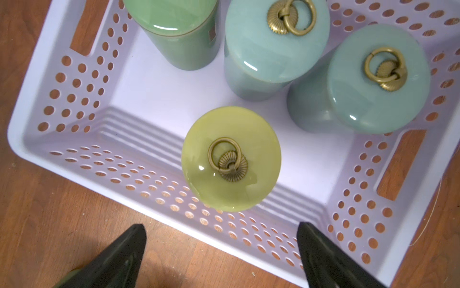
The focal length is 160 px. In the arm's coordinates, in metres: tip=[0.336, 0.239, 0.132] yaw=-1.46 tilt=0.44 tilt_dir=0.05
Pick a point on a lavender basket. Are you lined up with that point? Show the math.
Lavender basket: pixel (61, 99)
Going straight down, the gripper lands at: (222, 210)
Error right in the image ~ -0.150 m
Error up in the image ~ 0.085 m
Image right, in the arm's axes = (cos(yaw), sin(yaw)) = (cos(-1.46), sin(-1.46)) = (0.111, -0.994)
Image up, in the arm's axes = (-sin(yaw), cos(yaw)) = (0.994, 0.111)
Move = error right * image right + error up * image up = -0.150 * (0.111, -0.994) + 0.085 * (0.994, 0.111) = (0.068, 0.159) m
Goal = tip + move = (0.336, 0.239) + (0.068, 0.159) = (0.404, 0.398) m
Length of the move = sqrt(0.068**2 + 0.159**2) = 0.173 m
Lined up (within 0.02 m)? 0.173 >= 0.02, so no
